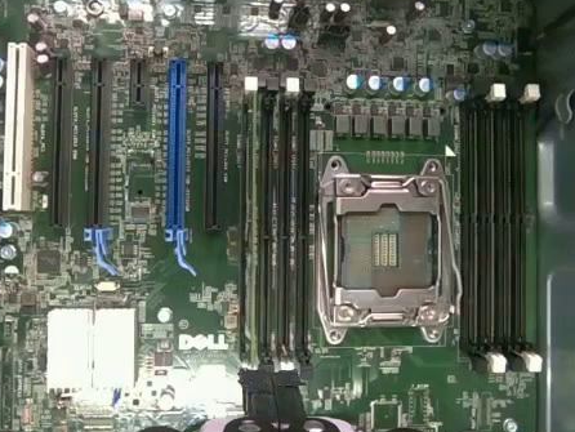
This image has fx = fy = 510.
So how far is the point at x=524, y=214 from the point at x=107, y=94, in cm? 24.4 centimetres
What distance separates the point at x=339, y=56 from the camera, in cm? 29.0 centimetres
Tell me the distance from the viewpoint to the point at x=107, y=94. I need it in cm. 26.5 centimetres
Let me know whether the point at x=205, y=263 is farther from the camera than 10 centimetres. Yes
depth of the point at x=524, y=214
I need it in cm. 30.3 centimetres
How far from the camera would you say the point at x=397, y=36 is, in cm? 29.6 centimetres
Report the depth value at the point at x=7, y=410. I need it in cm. 26.1 centimetres
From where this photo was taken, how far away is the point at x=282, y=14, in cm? 28.5 centimetres
